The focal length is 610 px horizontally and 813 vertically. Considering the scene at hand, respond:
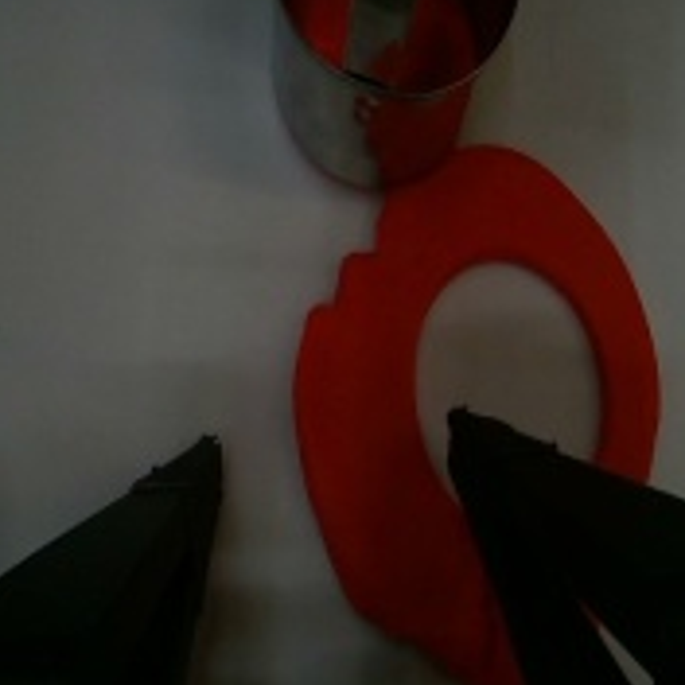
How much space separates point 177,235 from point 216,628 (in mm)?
73

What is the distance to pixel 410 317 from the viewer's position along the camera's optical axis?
153 mm

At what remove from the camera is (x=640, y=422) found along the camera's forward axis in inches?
6.18

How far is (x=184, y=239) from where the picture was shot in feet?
0.508

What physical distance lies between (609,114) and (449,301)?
66 millimetres

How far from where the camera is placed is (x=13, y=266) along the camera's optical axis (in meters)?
0.149

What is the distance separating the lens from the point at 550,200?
0.165 m

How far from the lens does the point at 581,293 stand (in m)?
0.161

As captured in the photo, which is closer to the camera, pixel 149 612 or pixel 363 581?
pixel 149 612

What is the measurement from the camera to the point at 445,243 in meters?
0.159

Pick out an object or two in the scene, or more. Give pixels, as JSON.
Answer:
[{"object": "ring", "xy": [367, 437]}]

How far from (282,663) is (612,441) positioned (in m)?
0.091

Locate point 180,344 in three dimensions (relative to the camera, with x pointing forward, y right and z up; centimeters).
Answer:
(15.0, -4.0, 0.0)

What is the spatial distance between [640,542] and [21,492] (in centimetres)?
12.9

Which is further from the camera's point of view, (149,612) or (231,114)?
(231,114)

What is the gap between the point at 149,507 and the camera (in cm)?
10.4

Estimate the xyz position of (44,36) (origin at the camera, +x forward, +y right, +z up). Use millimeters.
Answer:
(160, -80, 61)
